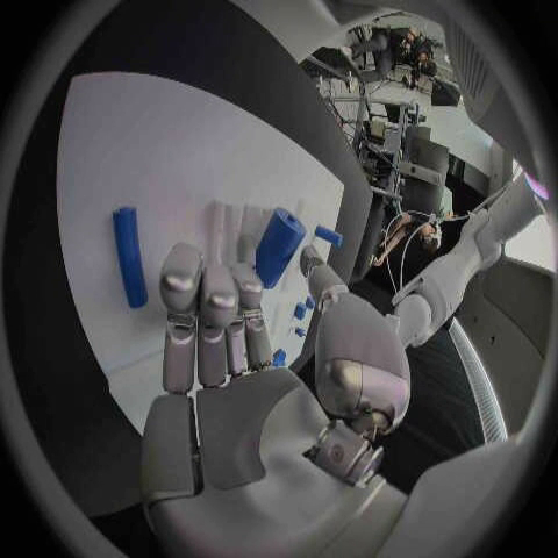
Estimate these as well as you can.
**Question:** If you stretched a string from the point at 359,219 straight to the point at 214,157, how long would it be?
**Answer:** 511mm

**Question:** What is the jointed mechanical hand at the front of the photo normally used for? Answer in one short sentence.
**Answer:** It is normally used for grasping and handling objects.

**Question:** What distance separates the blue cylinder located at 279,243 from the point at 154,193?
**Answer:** 101mm

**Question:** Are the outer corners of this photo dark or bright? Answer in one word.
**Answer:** Dark

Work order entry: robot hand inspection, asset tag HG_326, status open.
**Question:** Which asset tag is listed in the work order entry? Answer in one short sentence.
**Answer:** The asset tag listed is HG_326.

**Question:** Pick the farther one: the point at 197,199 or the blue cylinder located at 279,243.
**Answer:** The blue cylinder located at 279,243

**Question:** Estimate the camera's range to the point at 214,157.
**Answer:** 97mm

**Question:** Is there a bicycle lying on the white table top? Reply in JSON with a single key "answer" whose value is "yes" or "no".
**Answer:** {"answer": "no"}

